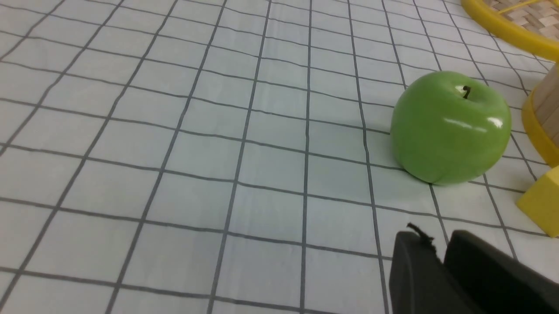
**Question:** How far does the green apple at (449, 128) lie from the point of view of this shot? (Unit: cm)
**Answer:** I'd say 26.0cm.

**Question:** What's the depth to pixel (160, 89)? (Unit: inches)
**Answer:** Around 12.4in.

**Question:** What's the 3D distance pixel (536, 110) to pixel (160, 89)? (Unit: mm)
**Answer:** It's about 341mm.

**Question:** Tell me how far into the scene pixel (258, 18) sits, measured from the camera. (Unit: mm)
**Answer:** That's 428mm.

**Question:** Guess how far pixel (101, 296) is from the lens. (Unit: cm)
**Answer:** Pixel (101, 296) sits about 19.9cm away.

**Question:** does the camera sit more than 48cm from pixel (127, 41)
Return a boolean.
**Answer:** false

